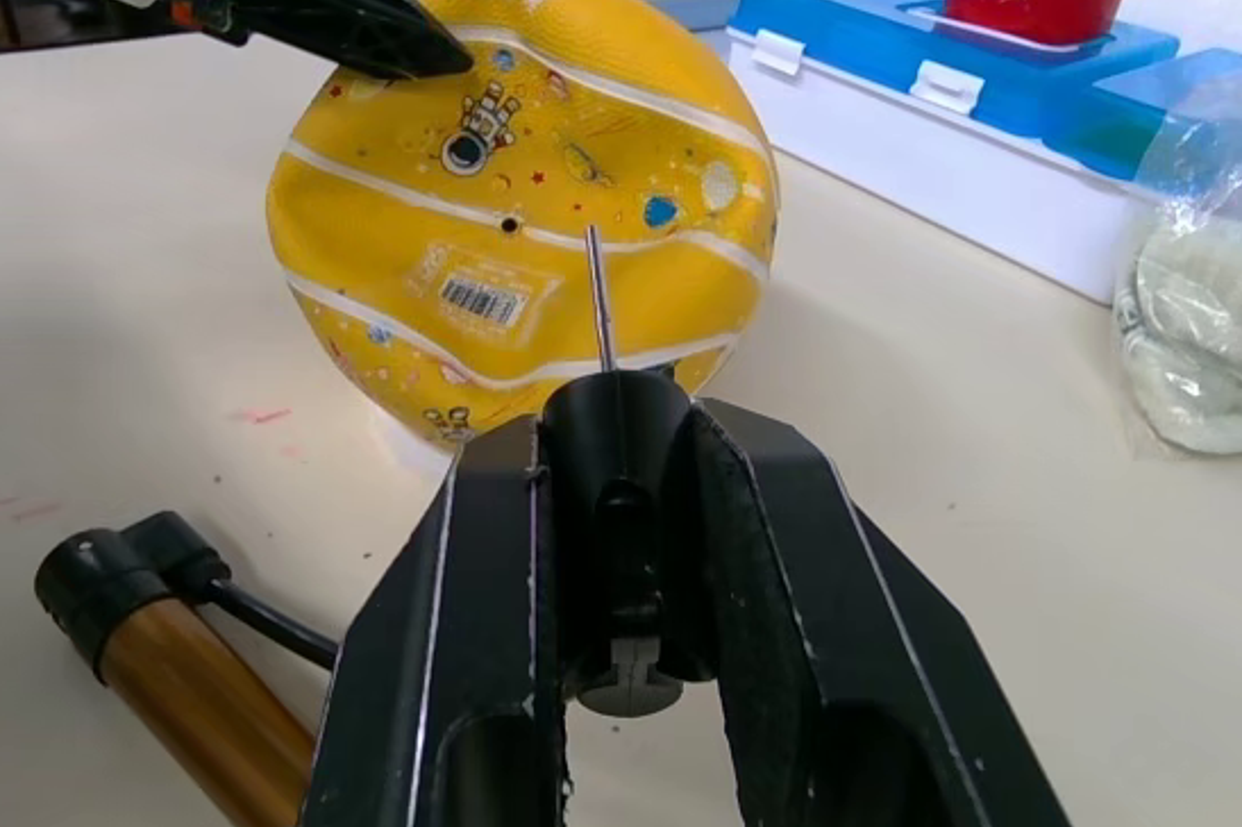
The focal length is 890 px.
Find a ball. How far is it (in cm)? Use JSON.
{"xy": [530, 207], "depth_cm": 30.1}
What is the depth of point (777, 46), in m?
0.561
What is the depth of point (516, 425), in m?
0.092
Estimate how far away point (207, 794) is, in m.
0.216
